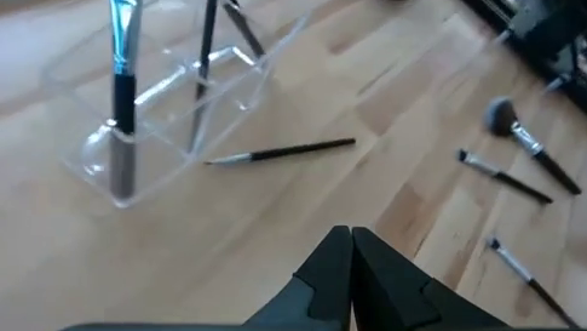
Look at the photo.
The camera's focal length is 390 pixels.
Q1. What's the distance to the spot at pixel (x=506, y=286) from the camera position? (Unit: cm)
A1. Approx. 33.6 cm

Q2. Say the depth of the spot at pixel (x=523, y=163). (Unit: cm)
A2. Approx. 44.6 cm

Q3. Measured from the camera, is the spot at pixel (x=87, y=123) farther than the spot at pixel (x=385, y=16)?
A3. No

Q4. distance from camera to the spot at pixel (x=151, y=56)? (Unit: cm)
A4. Approx. 32.0 cm

Q5. Determine the additional camera distance of the spot at pixel (x=393, y=121) over the spot at pixel (x=87, y=141). (Unit: cm)
A5. Approx. 12.9 cm

Q6. How far apart, point to point, are the spot at pixel (x=385, y=16) and the spot at pixel (x=151, y=56)? (Unit: cm)
A6. Approx. 29.9 cm

Q7. Find the real distance, not the image one, between the spot at pixel (x=393, y=121) and the spot at pixel (x=87, y=123). (Unit: cm)
A7. Approx. 26.8 cm

